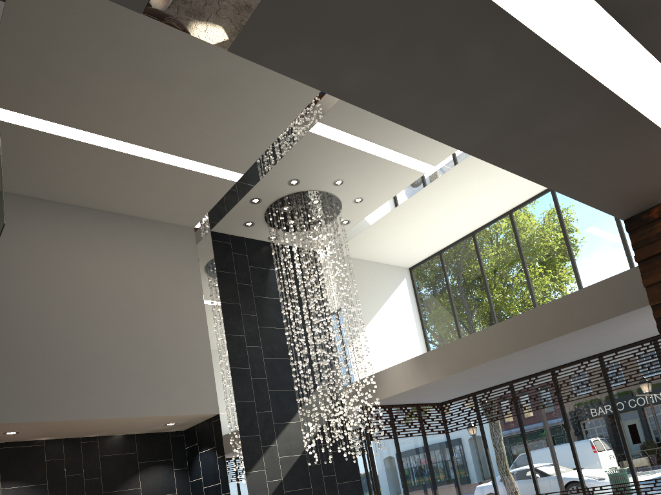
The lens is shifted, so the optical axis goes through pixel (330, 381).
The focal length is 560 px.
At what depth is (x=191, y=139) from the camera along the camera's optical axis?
7033mm

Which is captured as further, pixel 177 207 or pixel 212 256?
pixel 212 256

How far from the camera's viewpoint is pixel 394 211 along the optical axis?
9814 mm

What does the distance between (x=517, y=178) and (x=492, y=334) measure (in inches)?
123

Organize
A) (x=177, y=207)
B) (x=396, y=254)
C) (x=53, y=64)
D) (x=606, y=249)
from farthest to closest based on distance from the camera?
(x=396, y=254) → (x=606, y=249) → (x=177, y=207) → (x=53, y=64)

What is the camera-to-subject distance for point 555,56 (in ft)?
7.28

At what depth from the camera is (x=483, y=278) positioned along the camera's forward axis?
11.0 m

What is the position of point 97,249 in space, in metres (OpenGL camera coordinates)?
(-3.34, 1.89, -7.99)

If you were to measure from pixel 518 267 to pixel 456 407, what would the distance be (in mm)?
3035

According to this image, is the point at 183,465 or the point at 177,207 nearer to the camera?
the point at 177,207

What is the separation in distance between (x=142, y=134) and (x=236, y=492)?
16.4 feet

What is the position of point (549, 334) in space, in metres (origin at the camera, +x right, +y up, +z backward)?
(2.95, 0.63, -7.53)

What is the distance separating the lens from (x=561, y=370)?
980 centimetres

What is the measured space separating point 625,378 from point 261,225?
6.51m

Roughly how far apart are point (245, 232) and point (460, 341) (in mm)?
4107

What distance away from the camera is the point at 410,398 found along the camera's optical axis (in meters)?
10.4

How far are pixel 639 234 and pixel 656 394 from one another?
570cm

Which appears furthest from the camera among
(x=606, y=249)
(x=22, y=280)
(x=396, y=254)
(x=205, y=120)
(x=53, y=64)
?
(x=396, y=254)

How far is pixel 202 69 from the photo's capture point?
5972 mm

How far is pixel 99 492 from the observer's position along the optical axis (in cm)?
835

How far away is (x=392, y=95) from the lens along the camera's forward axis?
2.28 meters

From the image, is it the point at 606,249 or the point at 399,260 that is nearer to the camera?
the point at 606,249

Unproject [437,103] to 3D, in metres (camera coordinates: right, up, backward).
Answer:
(0.46, 1.18, -2.37)
